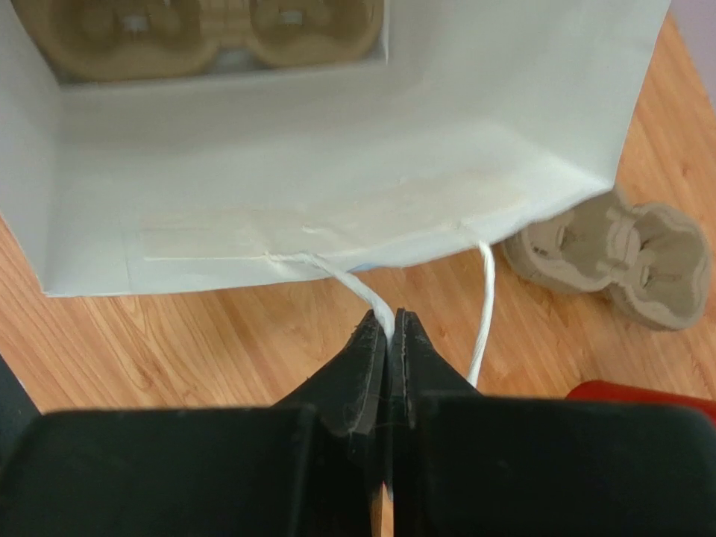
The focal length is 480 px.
Give an estimate of the distance between the spot at pixel (467, 280) and the spot at pixel (127, 387). Give it in centimetres. Roughly is fine. Don't use digits.

twenty-seven centimetres

Looking at this photo, would you say the spot at pixel (534, 344) is nearer to the camera than the spot at pixel (648, 156)? Answer yes or no.

yes

depth of the spot at pixel (231, 329)
Give it in centimetres. Roughly is fine. Don't use digits.

thirty-five centimetres

Of the spot at pixel (467, 280) and the spot at pixel (127, 387), which one is farther from the camera?

the spot at pixel (467, 280)

What's the distance from my viewpoint to the spot at pixel (714, 289)? Give it in centimetres. Roughly is fine. Don't use digits.

fifty-one centimetres

Straight-line distance, the spot at pixel (648, 156) to the spot at pixel (236, 323)? Give it in centimetres. Roughly is fine. Don't use digits.

forty-five centimetres

How far off is the spot at pixel (236, 323) from whoever took this picture? Give it in centimetres. Roughly is fine. Don't use digits.

thirty-five centimetres

